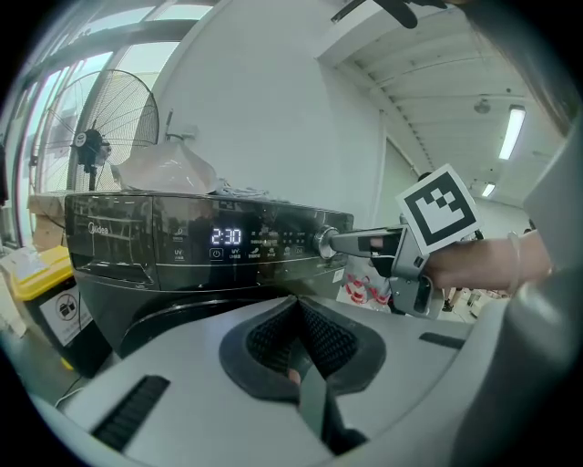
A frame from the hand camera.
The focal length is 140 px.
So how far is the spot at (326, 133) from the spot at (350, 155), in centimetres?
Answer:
37 centimetres.
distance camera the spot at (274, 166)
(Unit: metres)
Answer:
0.91 metres.
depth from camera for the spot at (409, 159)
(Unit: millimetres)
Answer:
2318 millimetres.
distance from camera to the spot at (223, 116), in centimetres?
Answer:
65 centimetres.
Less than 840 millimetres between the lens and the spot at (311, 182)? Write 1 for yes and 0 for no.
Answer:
0
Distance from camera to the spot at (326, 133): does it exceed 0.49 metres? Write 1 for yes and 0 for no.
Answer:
1
